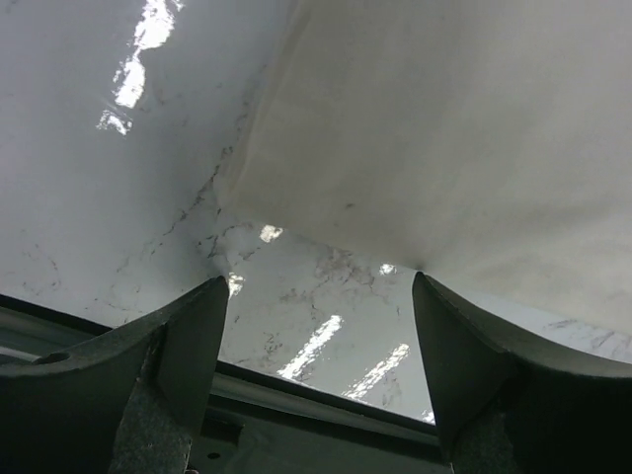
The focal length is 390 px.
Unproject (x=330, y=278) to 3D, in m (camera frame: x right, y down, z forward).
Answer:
(0.004, 0.016, 0.158)

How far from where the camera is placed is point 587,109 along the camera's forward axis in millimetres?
131

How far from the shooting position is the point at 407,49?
0.370 ft

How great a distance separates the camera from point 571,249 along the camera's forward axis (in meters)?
0.167

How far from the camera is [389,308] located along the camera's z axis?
0.172 m

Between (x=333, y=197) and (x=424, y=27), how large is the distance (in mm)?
59

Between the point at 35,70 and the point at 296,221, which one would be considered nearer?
the point at 35,70

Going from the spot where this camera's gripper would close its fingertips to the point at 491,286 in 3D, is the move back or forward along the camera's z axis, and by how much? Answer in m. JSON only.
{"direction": "forward", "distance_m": 0.024}

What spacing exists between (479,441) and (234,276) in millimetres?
99

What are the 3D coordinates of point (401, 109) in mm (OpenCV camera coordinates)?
(25, -41, 122)

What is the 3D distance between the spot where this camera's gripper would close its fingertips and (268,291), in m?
0.022

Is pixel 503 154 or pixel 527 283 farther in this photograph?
pixel 527 283

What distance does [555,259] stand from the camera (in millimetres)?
170

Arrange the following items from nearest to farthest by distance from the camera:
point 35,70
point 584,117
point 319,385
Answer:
point 35,70 → point 584,117 → point 319,385

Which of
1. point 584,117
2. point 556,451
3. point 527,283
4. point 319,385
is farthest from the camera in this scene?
point 319,385

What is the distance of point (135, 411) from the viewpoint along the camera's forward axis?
0.078m

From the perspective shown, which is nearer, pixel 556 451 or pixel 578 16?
pixel 556 451

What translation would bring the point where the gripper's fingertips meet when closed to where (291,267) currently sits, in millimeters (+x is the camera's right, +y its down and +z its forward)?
(-10, -7, 2)

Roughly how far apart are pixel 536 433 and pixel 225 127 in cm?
10.8

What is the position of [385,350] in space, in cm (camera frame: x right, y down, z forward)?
(3.1, 5.4, 18.8)

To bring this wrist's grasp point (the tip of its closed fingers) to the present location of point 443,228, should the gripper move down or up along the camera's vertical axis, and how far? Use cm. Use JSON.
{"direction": "up", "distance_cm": 2.2}

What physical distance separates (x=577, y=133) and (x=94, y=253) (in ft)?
0.579

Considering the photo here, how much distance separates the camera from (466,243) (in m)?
0.157

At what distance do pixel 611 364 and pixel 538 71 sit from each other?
0.308 ft

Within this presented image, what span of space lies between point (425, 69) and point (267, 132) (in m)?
0.052

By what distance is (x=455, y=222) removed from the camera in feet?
0.494

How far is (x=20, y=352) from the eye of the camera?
0.157 m
